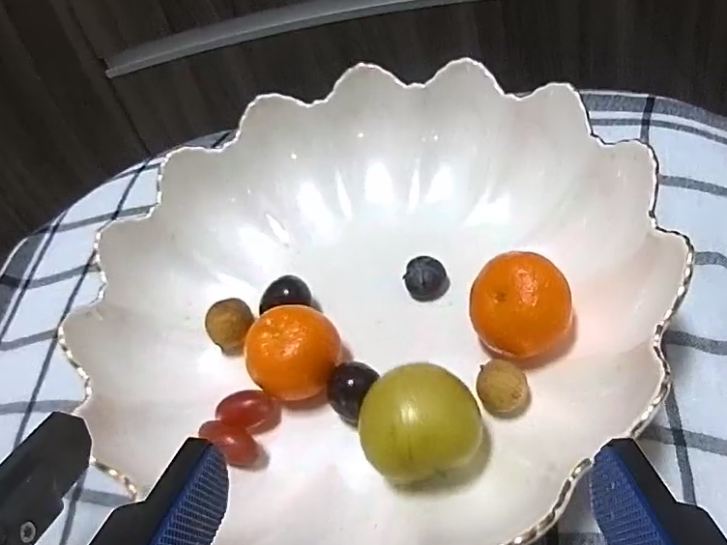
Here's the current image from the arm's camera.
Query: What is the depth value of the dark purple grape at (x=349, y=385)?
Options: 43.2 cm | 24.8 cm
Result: 24.8 cm
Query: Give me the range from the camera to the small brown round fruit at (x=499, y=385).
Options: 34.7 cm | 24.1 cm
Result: 24.1 cm
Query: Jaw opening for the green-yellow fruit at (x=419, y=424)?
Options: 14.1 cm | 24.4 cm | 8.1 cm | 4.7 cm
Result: 4.7 cm
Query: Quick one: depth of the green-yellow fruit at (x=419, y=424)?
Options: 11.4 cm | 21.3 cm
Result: 21.3 cm
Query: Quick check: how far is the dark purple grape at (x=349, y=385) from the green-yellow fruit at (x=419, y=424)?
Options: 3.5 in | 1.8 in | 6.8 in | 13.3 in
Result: 1.8 in
